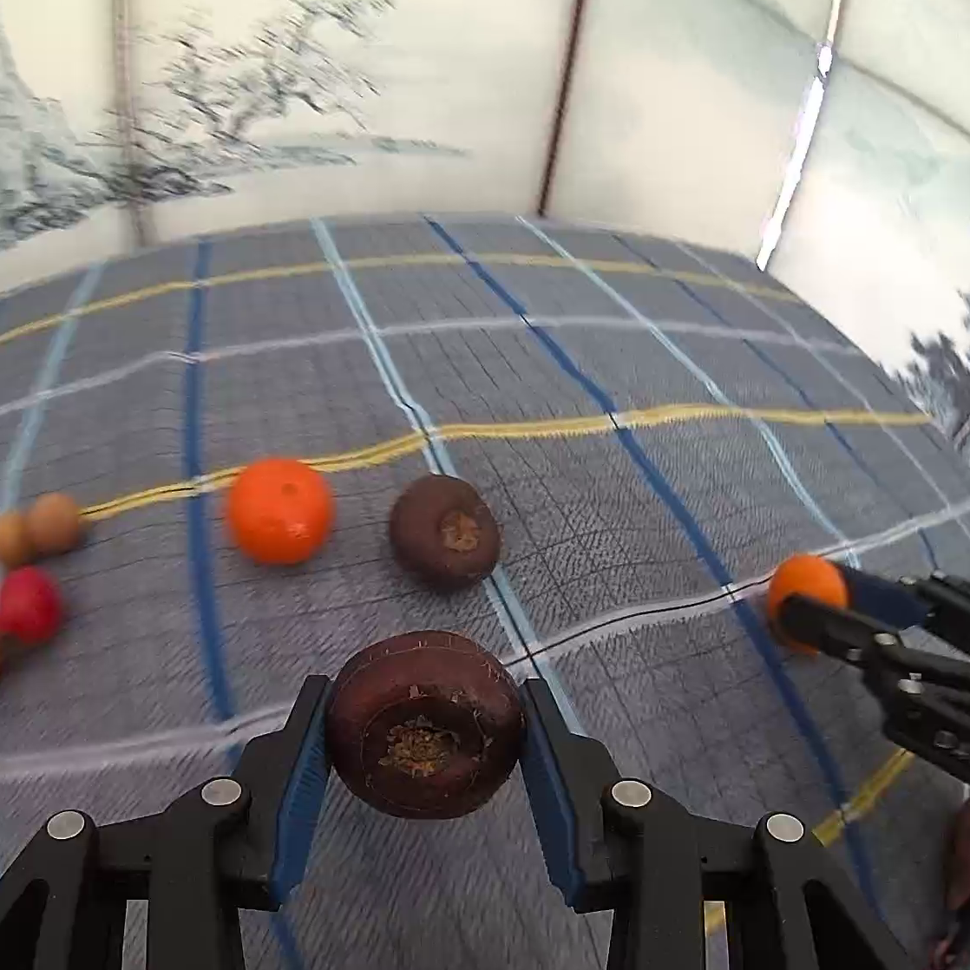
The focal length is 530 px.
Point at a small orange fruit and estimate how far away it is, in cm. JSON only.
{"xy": [279, 510], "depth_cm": 17.4}
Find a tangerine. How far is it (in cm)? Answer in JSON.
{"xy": [804, 573], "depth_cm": 17.4}
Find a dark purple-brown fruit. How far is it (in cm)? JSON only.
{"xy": [423, 717], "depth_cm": 9.7}
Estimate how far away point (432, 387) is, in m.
0.266
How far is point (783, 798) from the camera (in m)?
0.147
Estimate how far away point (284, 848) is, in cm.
6.7
